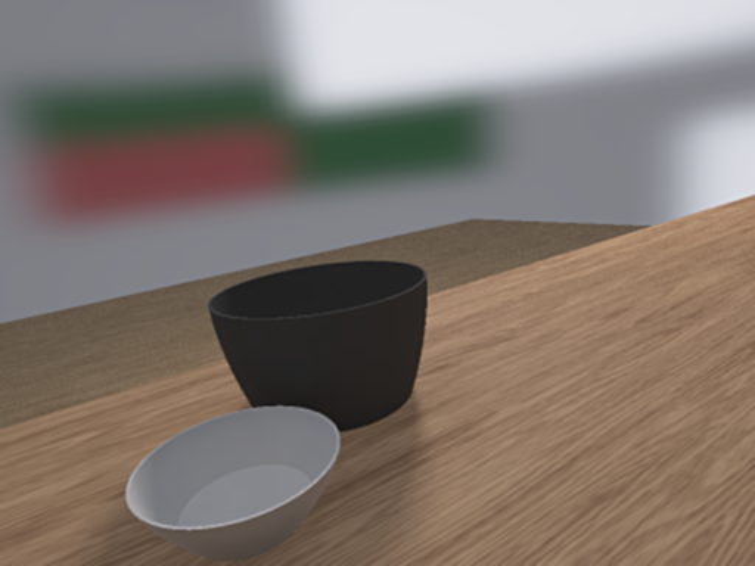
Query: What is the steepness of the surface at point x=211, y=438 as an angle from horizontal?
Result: roughly 62°
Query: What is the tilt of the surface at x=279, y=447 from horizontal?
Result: roughly 56°
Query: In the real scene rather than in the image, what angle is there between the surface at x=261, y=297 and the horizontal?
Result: roughly 84°
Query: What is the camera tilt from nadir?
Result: roughly 76°
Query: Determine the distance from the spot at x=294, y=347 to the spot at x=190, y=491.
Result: roughly 0.10 metres
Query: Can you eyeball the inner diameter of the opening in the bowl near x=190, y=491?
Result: roughly 0.10 metres
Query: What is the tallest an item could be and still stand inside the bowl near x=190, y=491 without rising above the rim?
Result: roughly 0.03 metres
